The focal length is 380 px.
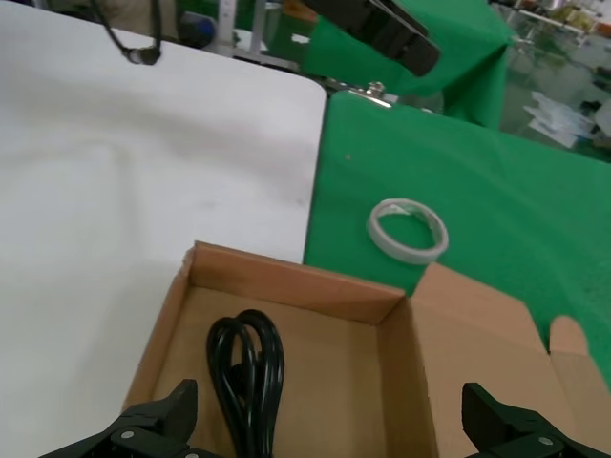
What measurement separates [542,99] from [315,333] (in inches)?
134.67

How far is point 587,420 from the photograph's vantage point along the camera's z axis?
0.327 m

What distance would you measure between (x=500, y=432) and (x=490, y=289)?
284 millimetres

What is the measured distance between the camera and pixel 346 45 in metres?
1.131

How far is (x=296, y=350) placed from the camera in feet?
0.996

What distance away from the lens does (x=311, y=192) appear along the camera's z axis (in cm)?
45.2

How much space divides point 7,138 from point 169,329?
30.4 cm

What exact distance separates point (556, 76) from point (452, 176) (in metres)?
3.803

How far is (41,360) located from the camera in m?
0.257

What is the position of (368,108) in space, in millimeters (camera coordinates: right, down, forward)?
(104, -210, 635)

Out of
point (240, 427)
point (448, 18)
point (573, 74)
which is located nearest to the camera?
point (240, 427)

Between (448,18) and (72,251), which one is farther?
(448,18)

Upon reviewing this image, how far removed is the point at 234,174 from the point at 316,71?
0.900 m

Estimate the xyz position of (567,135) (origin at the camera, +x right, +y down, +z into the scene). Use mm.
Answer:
(1807, -671, 2571)

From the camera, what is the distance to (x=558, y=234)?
1.681 feet

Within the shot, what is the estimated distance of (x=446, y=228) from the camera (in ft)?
1.527

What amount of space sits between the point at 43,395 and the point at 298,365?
0.573ft

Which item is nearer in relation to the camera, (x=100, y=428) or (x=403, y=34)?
(x=100, y=428)

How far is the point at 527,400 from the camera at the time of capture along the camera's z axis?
0.995 ft

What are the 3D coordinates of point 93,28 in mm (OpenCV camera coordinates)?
(-348, -330, 600)

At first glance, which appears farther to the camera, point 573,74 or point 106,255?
point 573,74

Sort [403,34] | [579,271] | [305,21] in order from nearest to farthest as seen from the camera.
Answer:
[403,34], [579,271], [305,21]

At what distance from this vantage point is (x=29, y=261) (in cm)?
30.4
